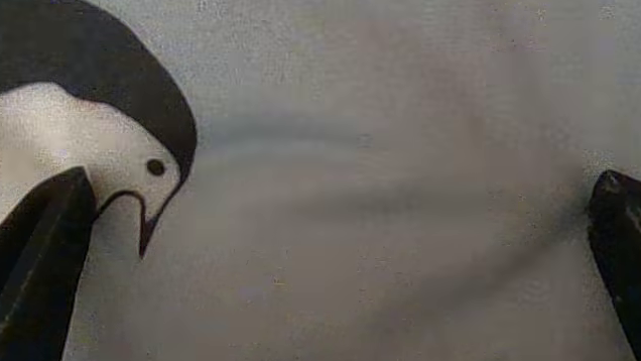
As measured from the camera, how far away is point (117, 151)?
0.12 metres

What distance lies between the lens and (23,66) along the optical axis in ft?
0.41

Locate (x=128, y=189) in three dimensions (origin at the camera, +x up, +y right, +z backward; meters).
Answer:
(-0.002, -0.036, -0.121)

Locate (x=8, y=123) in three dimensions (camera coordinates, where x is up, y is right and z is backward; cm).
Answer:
(1.1, -6.0, -12.4)

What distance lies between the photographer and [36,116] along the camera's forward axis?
124 mm

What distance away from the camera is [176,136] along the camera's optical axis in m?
0.12

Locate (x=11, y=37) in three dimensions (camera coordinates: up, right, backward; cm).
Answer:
(2.7, -5.9, -12.5)

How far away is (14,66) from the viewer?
12.4cm

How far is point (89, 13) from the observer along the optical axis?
125mm

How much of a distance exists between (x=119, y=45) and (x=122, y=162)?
0.072ft

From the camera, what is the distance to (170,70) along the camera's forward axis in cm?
12.2

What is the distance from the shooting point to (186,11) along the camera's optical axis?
4.77 inches

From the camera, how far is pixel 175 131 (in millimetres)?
120
